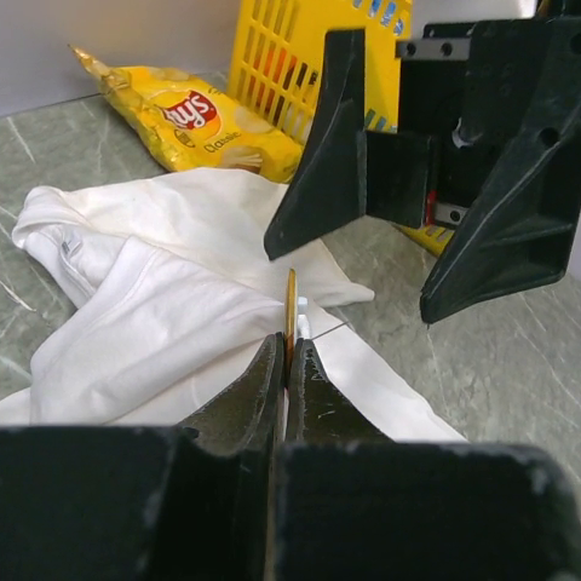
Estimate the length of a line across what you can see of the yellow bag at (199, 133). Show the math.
Real span ≈ 22.3 cm
Endpoints: (77, 58), (279, 182)
Apparent span = sqrt((279 - 77)^2 + (182 - 58)^2) = 237 px
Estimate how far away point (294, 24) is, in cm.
50.2
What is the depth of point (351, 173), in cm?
25.5
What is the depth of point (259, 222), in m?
0.444
